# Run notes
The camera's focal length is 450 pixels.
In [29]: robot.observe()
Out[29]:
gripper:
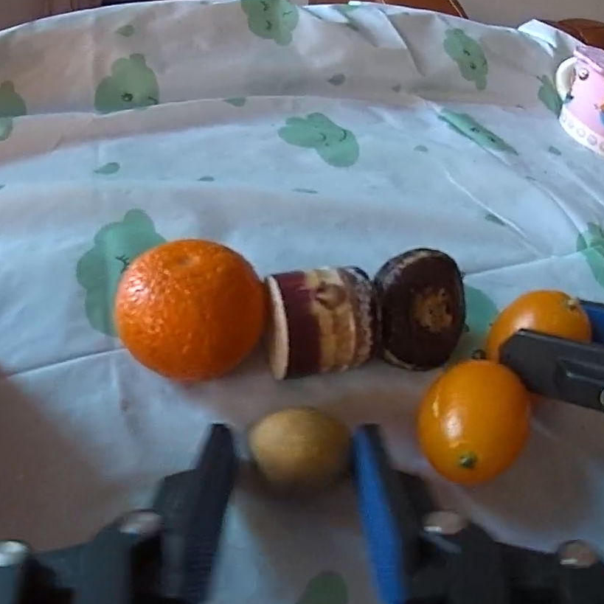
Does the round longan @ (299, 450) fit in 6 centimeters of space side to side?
Yep.
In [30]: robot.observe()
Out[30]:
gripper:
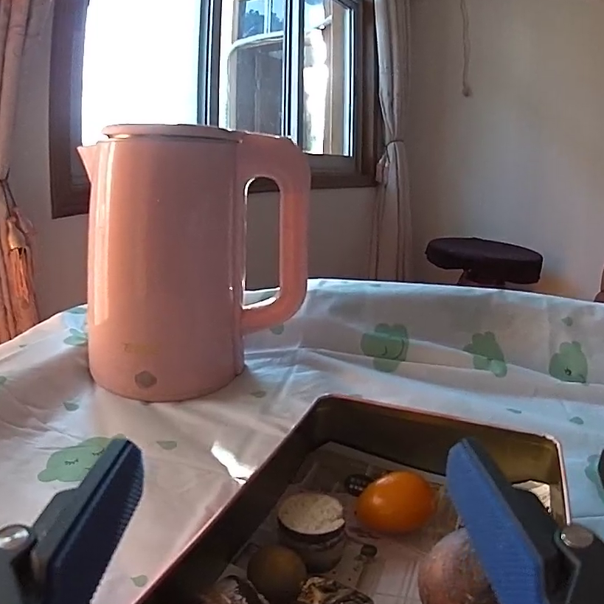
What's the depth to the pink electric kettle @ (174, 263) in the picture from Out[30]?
In camera coordinates, the pink electric kettle @ (174, 263) in the picture from Out[30] has a depth of 33 centimeters.
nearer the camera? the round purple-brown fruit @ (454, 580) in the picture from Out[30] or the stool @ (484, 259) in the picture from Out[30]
Between the round purple-brown fruit @ (454, 580) in the picture from Out[30] and the stool @ (484, 259) in the picture from Out[30], the one that comes first in depth is the round purple-brown fruit.
